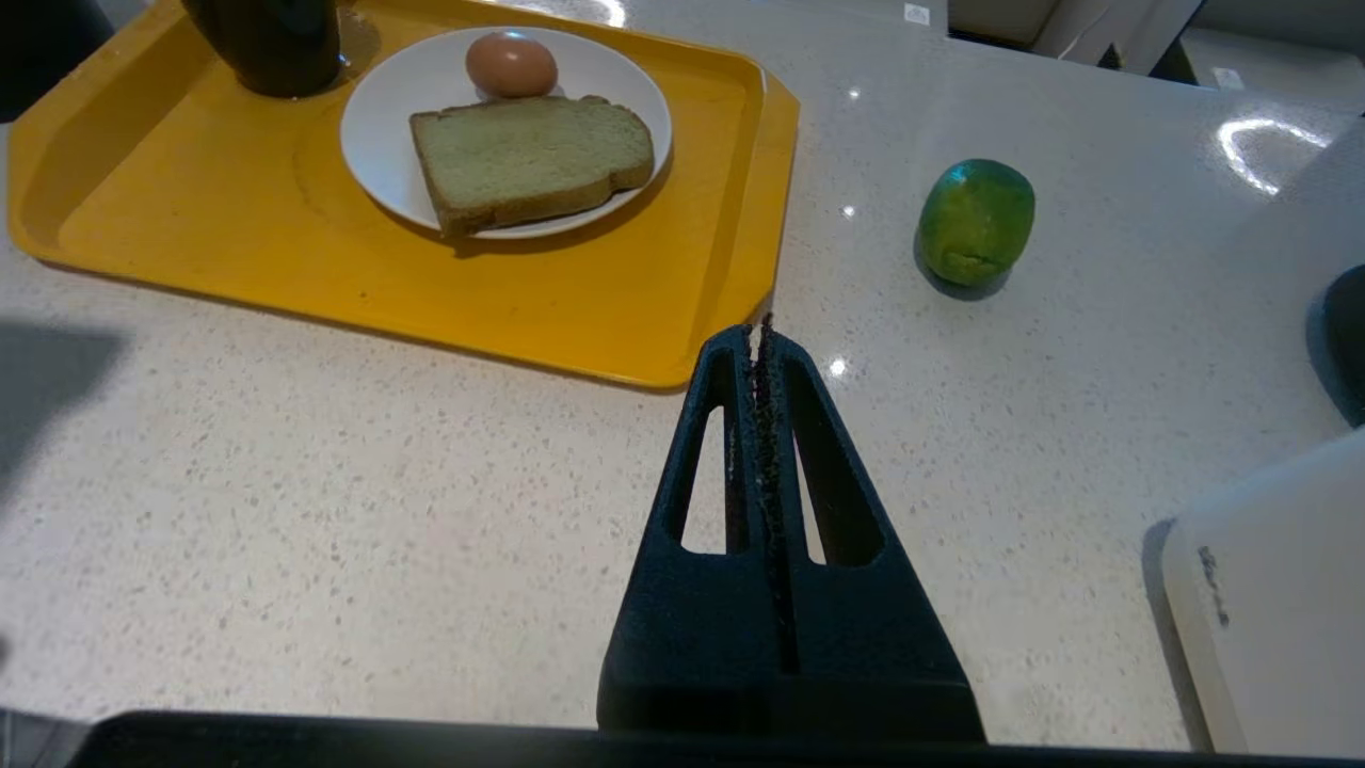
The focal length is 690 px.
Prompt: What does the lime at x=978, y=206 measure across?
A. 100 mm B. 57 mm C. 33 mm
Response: B

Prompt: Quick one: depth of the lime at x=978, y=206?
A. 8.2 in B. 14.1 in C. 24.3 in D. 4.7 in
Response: B

